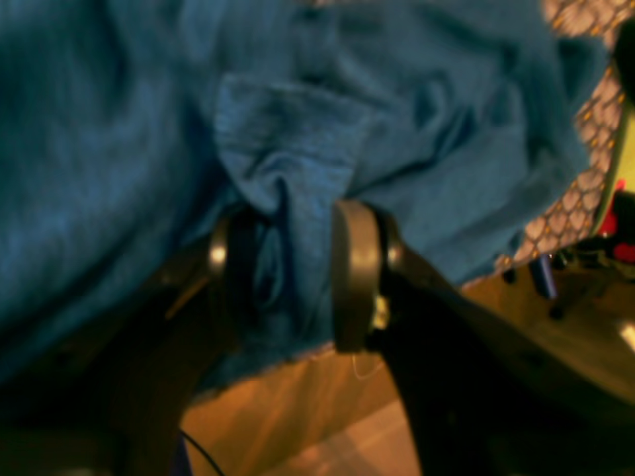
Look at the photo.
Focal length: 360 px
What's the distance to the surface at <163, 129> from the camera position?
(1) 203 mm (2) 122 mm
(2)
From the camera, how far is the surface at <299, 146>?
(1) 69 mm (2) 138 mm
(2)
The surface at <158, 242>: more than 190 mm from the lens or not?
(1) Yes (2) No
(2)
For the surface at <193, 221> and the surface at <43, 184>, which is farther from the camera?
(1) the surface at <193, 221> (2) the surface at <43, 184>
(1)
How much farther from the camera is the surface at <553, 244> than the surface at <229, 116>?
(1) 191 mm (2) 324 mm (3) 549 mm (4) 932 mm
(1)
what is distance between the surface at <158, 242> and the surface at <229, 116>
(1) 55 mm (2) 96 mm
(1)
